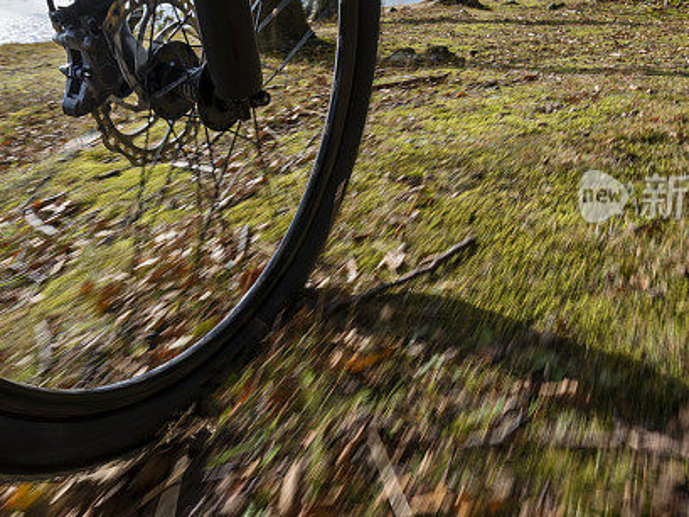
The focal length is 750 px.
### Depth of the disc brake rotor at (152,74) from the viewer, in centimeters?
70.5

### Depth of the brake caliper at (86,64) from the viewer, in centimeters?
68.4

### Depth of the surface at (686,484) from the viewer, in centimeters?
51.6

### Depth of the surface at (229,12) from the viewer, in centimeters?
64.5

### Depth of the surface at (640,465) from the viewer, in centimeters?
53.2

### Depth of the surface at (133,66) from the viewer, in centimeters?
70.1

